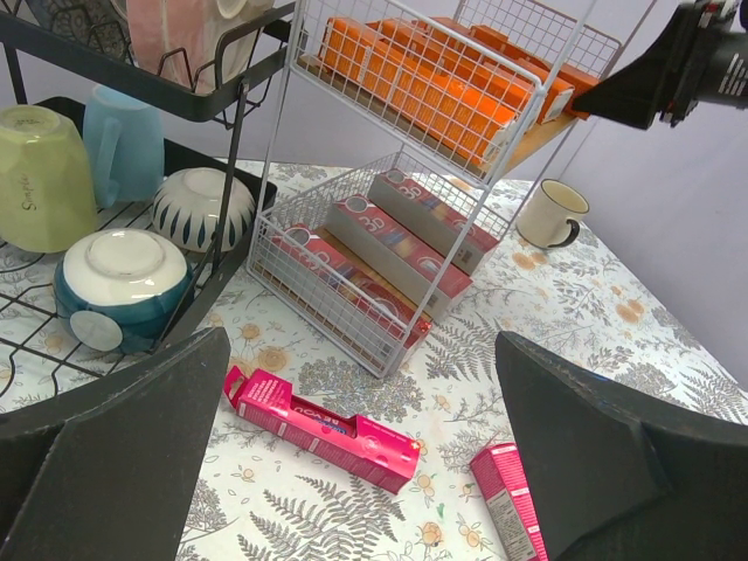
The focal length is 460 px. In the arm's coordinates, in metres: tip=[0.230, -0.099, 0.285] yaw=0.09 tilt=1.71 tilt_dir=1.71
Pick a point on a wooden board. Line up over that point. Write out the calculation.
Wooden board: at (539, 134)
Where the gripper would land: below the image
Gap right in the image ≈ 0.159 m
Gap up in the image ≈ 0.279 m
Image right, in the arm's axes = (cos(yaw), sin(yaw)) = (cos(0.09), sin(0.09)) = (0.996, 0.090)
Image up, in the arm's axes = (-sin(yaw), cos(yaw)) = (-0.090, 0.996)
Move = gap right × image right + gap up × image up = 0.159 × (0.996, 0.090) + 0.279 × (-0.090, 0.996) = (0.133, 0.292) m
New position = tip + move = (0.230, -0.099) + (0.133, 0.292) = (0.363, 0.193) m
Distance to move = √(0.133² + 0.292²) = 0.321 m
Lined up before moving (within 0.02 m)? 0.321 ≥ 0.02, so no
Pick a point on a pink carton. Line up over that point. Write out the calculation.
Pink carton: at (362, 447)
Where the gripper would land: below the image
Gap right in the image ≈ 0.078 m
Gap up in the image ≈ 0.094 m
Image right, in the arm's axes = (cos(yaw), sin(yaw)) = (cos(0.09), sin(0.09)) = (0.996, 0.090)
Image up, in the arm's axes = (-sin(yaw), cos(yaw)) = (-0.090, 0.996)
Move = gap right × image right + gap up × image up = 0.078 × (0.996, 0.090) + 0.094 × (-0.090, 0.996) = (0.069, 0.101) m
New position = tip + move = (0.230, -0.099) + (0.069, 0.101) = (0.299, 0.002) m
Distance to move = √(0.069² + 0.101²) = 0.122 m
Lined up before moving (within 0.02 m)? 0.122 ≥ 0.02, so no
